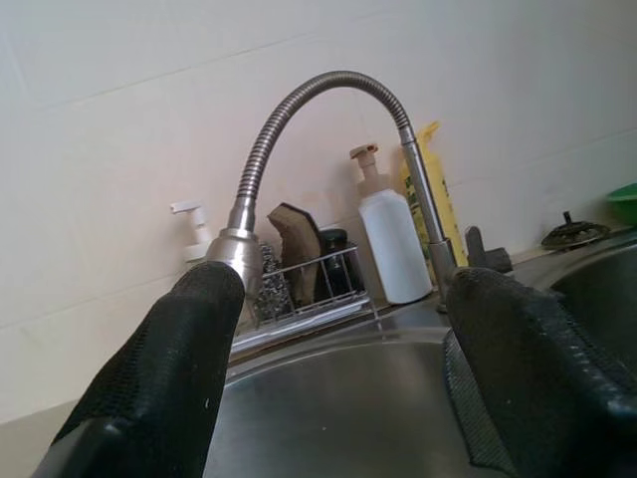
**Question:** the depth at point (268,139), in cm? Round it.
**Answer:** 31 cm.

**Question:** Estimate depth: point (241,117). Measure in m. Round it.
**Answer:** 0.50 m.

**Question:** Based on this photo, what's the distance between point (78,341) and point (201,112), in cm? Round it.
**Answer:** 32 cm.

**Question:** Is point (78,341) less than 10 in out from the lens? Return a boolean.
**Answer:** False

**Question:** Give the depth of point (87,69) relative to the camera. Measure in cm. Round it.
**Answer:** 48 cm.

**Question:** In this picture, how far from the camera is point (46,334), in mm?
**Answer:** 481 mm.

